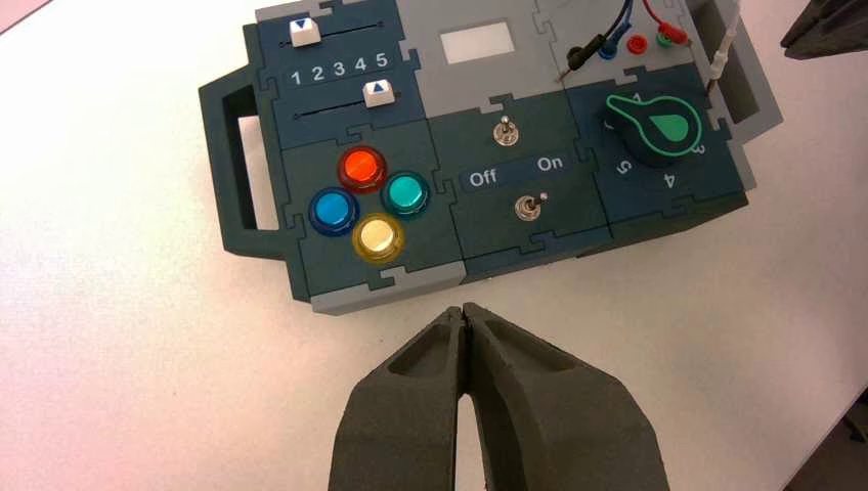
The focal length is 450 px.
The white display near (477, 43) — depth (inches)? It's 12.2 inches away.
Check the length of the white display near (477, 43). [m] Roughly 0.049 metres at its longest.
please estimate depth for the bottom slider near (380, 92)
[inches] Somewhere near 11.2 inches.
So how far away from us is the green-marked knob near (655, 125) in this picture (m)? 0.281 metres, roughly.
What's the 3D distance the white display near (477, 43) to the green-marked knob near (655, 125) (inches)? Somewhere around 5.2 inches.
